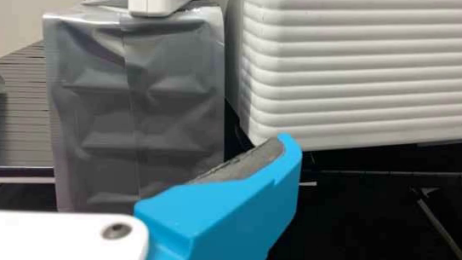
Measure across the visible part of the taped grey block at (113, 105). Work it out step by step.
True size ~ 9.1 cm
Edges: (50, 108), (224, 101)
Size in the image = sqrt((224 - 50)**2 + (108 - 101)**2) = 174 px
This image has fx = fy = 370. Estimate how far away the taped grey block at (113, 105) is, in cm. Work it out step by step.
Distance = focal length * true size / size in the image = 370 * 9.1 / 174 = 19.4 cm
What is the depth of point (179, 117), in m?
0.204
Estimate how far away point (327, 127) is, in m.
0.203
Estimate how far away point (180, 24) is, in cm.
18.4
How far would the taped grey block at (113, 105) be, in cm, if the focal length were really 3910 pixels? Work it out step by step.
Distance = focal length * true size / size in the image = 3910 * 9.1 / 174 = 204.5 cm
